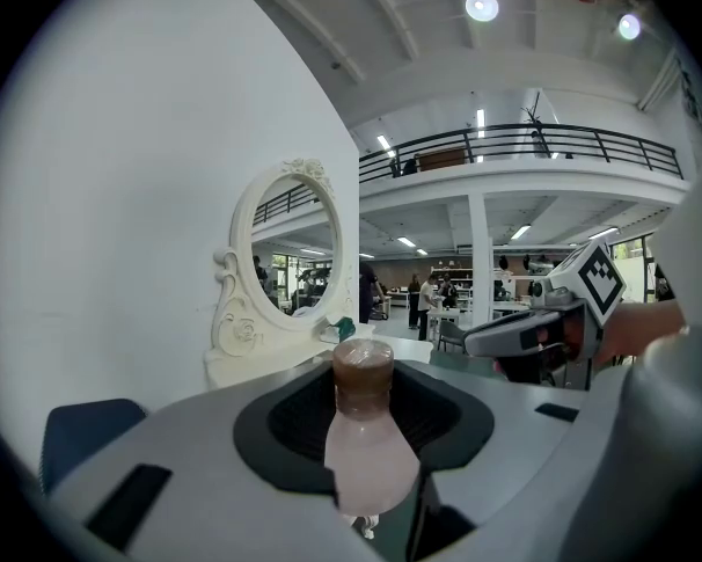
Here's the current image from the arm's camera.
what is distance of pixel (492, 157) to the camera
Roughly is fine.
199 centimeters
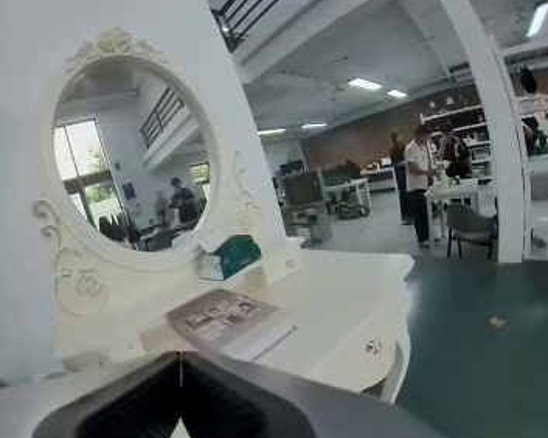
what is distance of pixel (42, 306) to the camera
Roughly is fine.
34 centimeters
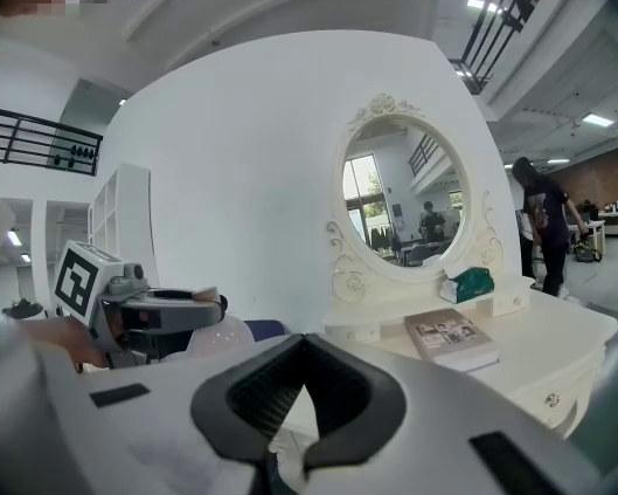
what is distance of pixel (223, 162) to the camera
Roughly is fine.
75 centimeters
